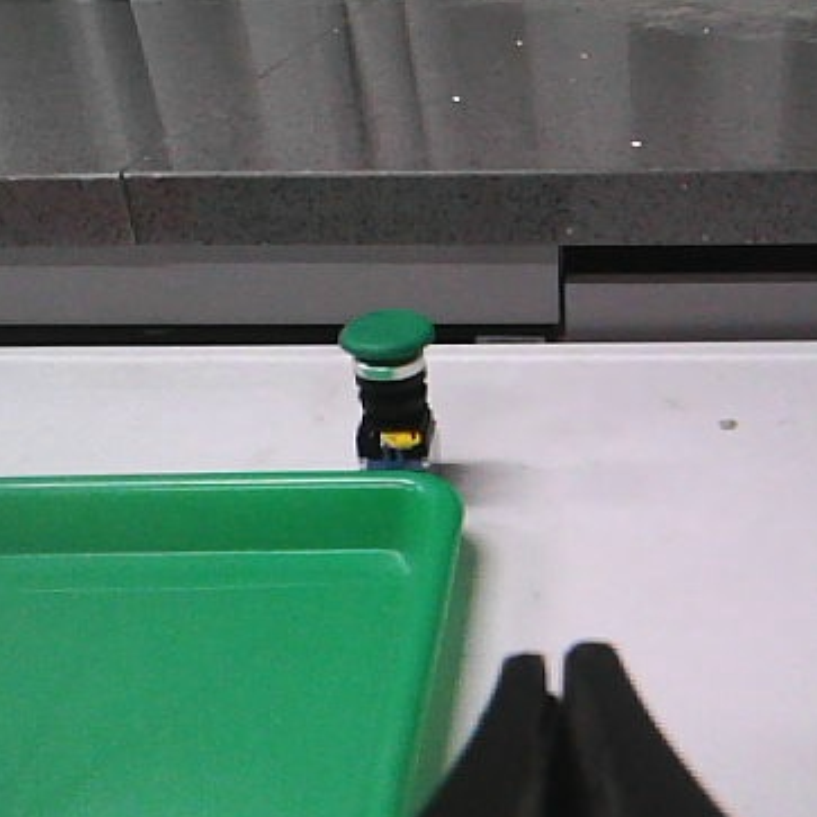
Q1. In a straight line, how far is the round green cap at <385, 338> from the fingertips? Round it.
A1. 33 centimetres

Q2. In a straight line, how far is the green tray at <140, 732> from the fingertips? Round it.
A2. 29 centimetres

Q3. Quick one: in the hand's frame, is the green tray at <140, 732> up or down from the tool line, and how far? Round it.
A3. 15 centimetres down

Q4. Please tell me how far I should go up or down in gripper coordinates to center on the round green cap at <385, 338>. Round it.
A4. 5 centimetres down

